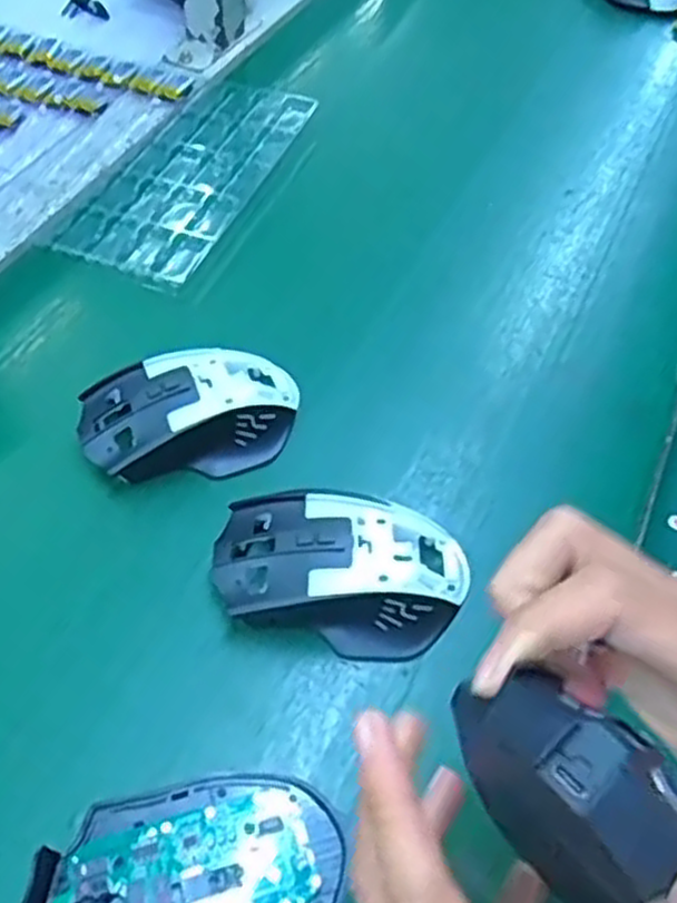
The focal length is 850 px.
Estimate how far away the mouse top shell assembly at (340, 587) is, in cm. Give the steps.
Edges: (222, 529), (457, 612)
Actual span ≈ 11.4 cm
Apparent span = √((457 − 222)² + (612 − 529)²) = 249 px
Depth = focal length × actual span / apparent span = 850 × 11.4 / 249 = 38.9 cm
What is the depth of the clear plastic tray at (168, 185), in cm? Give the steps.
Edges: (286, 91), (110, 267)
Actual span ≈ 17.5 cm
Apparent span = √((286 − 110)² + (267 − 91)²) = 249 px
Depth = focal length × actual span / apparent span = 850 × 17.5 / 249 = 59.7 cm
